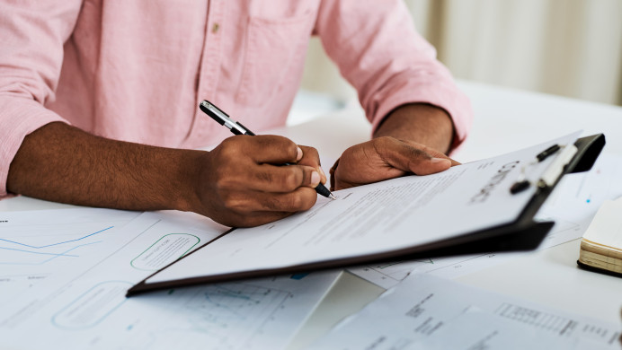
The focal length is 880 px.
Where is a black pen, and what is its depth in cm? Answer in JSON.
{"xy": [244, 130], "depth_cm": 76.2}
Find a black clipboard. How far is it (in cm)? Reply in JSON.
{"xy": [436, 249], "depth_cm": 53.7}
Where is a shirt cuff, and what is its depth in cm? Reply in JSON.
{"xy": [434, 99], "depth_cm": 98.9}
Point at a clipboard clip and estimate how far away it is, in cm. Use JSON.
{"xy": [549, 170], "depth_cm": 58.3}
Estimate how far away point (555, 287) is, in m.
0.658
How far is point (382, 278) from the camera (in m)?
0.660
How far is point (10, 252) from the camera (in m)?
0.675
